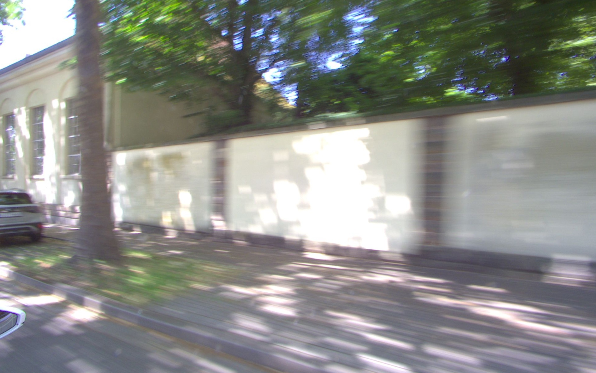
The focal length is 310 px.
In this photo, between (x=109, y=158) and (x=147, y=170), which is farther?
(x=147, y=170)

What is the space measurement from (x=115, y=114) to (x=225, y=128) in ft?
21.1

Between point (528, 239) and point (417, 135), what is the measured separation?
93.7 inches

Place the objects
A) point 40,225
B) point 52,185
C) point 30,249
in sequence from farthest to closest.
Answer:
point 52,185 → point 40,225 → point 30,249

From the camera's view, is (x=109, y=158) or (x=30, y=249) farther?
(x=30, y=249)

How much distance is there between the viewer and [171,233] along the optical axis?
9.58 m

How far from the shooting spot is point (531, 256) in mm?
4749

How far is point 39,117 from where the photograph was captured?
1578 cm

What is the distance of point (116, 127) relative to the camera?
1212cm

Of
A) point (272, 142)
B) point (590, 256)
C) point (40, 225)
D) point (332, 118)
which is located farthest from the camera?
point (40, 225)

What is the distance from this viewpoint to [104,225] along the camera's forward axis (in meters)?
5.63

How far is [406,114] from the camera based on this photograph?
5.76 m

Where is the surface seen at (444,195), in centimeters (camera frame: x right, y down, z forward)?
(256, 15, 538)

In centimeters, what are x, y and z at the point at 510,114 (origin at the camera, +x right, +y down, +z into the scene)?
(340, -110, 495)

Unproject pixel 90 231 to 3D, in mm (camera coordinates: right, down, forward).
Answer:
(-3761, 780, 5579)

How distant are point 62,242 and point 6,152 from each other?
42.8 feet

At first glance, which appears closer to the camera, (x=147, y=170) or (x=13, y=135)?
(x=147, y=170)

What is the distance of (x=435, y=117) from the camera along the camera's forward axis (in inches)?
216

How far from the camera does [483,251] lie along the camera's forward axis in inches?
200

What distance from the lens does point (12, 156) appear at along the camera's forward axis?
1728 centimetres

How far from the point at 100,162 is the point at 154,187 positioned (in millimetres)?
4786

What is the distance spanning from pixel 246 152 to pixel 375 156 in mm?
3408

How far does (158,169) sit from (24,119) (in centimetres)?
1132
